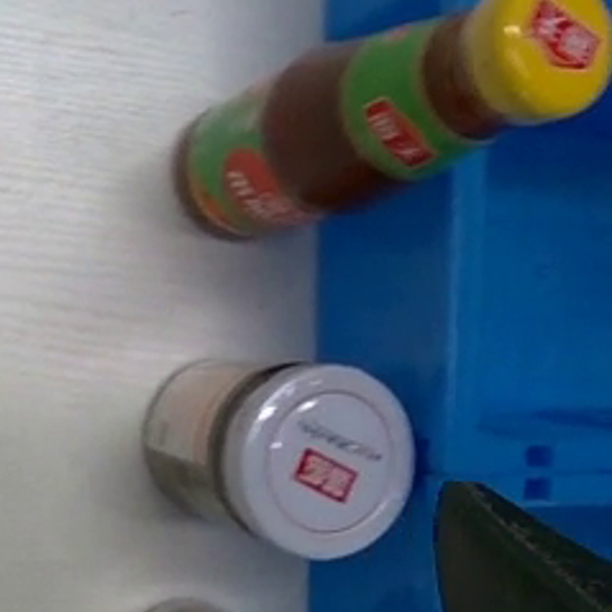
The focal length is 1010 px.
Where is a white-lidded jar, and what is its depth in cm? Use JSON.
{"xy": [295, 449], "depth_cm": 30.9}
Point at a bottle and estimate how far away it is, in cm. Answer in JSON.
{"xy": [375, 111], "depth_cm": 26.5}
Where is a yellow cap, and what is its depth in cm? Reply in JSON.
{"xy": [541, 39], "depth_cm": 22.0}
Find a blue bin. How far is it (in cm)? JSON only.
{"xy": [579, 308], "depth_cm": 45.8}
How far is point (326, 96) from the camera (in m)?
0.28
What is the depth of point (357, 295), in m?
0.38
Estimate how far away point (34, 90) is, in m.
0.37
